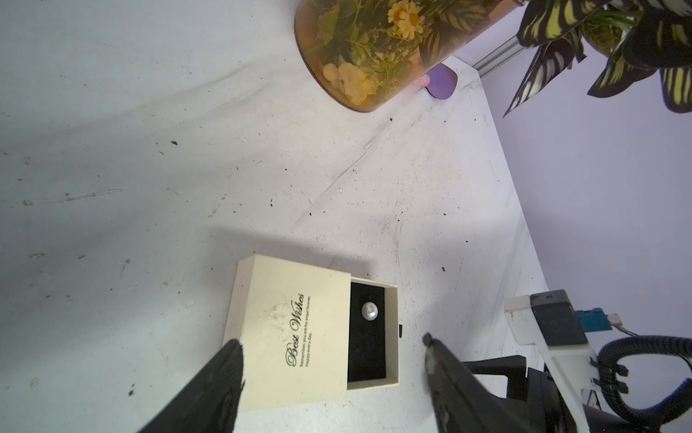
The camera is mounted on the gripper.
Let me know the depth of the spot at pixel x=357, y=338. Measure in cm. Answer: It's about 20.6 cm away.
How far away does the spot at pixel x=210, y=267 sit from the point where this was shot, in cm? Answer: It's about 17.0 cm away.
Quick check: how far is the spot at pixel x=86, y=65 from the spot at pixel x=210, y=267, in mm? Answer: Around 144 mm.
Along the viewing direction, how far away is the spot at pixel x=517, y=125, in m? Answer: I'd estimate 0.631 m.
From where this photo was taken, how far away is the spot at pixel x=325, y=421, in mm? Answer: Roughly 196 mm from the viewpoint.
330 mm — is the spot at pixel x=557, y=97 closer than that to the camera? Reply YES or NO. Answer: NO
